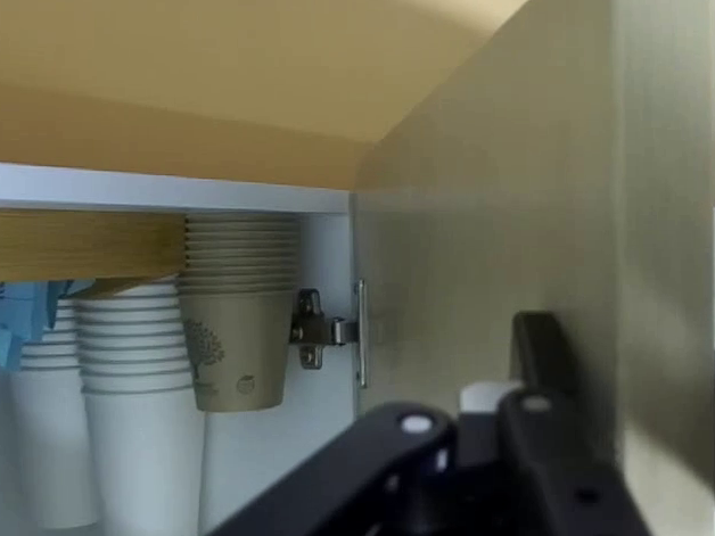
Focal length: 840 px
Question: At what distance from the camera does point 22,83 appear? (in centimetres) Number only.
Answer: 69.5

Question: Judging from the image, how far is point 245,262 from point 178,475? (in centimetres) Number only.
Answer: 17.7

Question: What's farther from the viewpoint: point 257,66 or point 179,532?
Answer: point 257,66

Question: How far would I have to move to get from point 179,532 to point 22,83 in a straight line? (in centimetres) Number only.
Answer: 37.0

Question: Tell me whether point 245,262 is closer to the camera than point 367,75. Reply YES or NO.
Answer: YES.

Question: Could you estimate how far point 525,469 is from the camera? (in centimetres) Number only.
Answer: 10.2

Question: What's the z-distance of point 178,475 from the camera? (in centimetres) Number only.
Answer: 58.7

